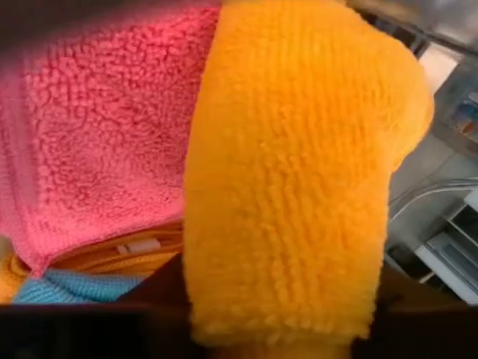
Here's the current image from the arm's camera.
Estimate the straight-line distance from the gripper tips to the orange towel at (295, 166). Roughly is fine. Around 0.05 meters.
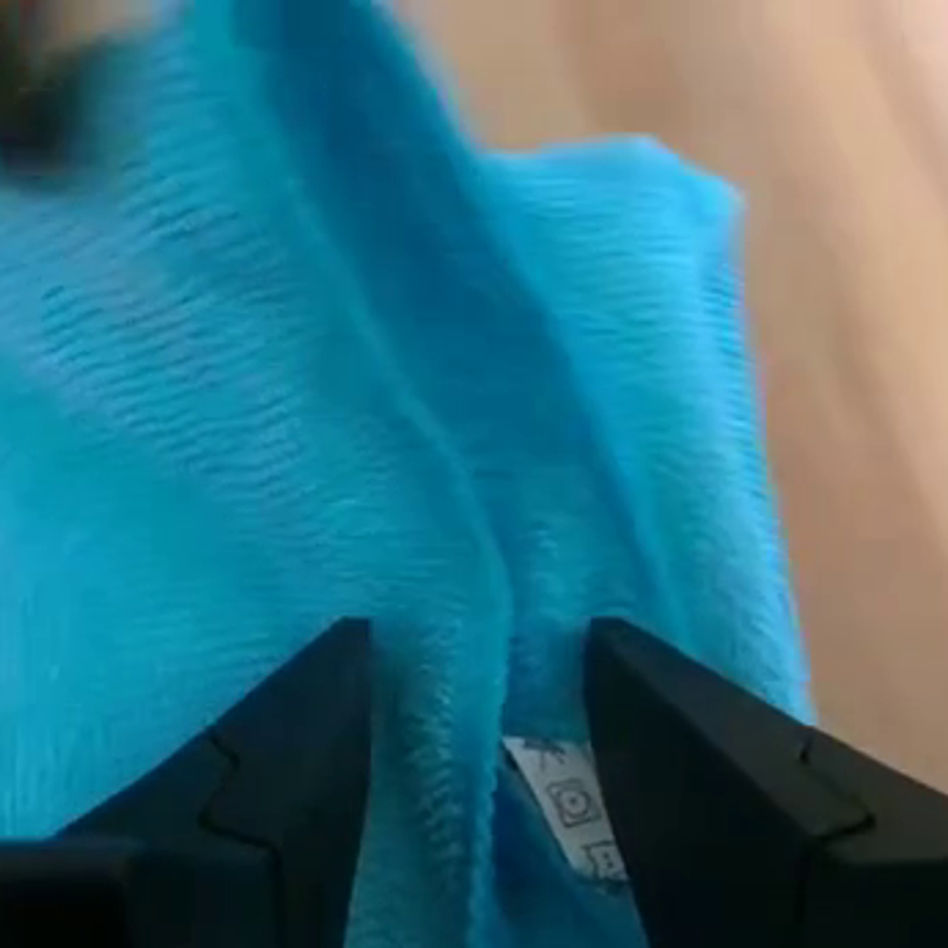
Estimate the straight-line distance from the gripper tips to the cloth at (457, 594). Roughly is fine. Around 0.01 meters.
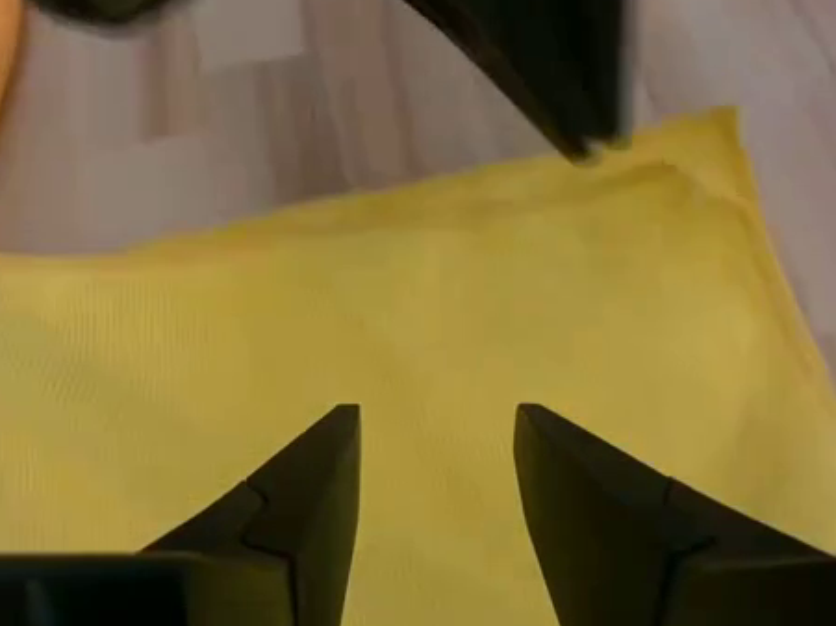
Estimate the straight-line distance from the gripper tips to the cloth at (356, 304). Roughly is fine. Around 0.10 meters.
